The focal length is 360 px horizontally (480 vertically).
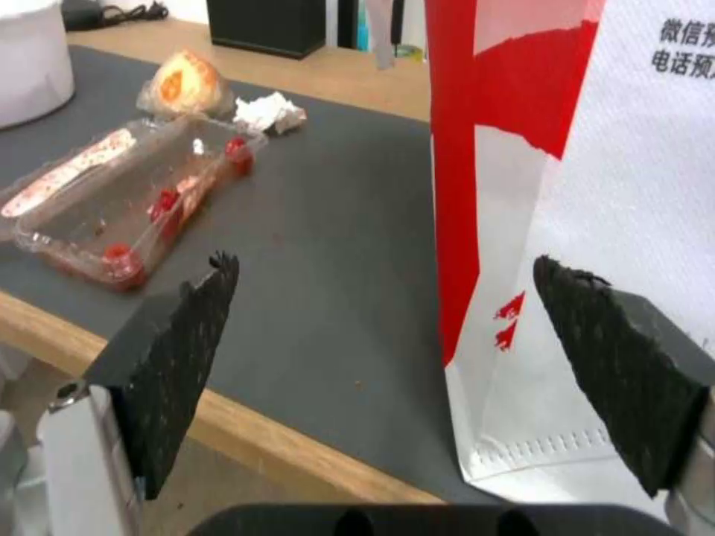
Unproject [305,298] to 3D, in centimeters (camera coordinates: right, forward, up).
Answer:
(-4.1, 28.0, -1.8)

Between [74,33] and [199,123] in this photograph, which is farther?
[74,33]

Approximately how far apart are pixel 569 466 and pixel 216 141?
0.392m

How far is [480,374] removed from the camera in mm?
172

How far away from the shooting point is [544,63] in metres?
0.124

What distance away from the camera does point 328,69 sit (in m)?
0.655

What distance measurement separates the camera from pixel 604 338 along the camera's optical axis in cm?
9.3

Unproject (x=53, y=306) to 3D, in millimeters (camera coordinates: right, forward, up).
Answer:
(-222, 262, -21)

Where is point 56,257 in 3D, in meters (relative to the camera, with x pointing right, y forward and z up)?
(-0.232, 0.277, 0.006)

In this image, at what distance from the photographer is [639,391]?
83 mm

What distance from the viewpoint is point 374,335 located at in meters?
0.260

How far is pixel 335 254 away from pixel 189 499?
0.860 m

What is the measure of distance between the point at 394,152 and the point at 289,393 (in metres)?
0.298

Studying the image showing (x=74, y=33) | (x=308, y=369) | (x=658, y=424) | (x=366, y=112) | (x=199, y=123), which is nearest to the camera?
(x=658, y=424)

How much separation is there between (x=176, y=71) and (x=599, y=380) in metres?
0.501

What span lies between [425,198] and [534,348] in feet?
0.829

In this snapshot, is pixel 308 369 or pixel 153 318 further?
pixel 308 369

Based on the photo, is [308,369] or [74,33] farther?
[74,33]

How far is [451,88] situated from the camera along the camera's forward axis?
0.168 m

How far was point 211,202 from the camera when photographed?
357 millimetres

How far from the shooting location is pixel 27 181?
33.5 cm

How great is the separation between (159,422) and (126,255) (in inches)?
8.35

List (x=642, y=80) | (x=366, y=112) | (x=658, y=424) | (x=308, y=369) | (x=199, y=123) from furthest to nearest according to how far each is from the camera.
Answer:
(x=366, y=112) > (x=199, y=123) > (x=308, y=369) > (x=642, y=80) > (x=658, y=424)
